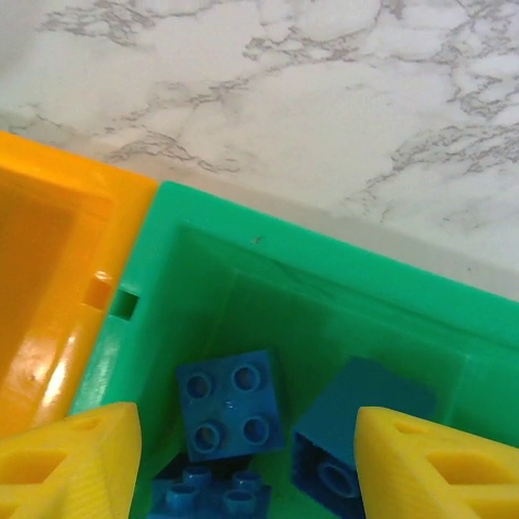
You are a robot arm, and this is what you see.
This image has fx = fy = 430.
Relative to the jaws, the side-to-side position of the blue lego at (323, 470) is 2 cm right.
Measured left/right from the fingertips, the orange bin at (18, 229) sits 11 cm left.
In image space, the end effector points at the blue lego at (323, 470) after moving down.
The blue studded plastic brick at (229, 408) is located 5 cm from the end effector's fingertips.
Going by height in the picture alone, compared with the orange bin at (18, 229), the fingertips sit lower.
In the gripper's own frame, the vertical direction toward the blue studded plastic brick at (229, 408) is down.
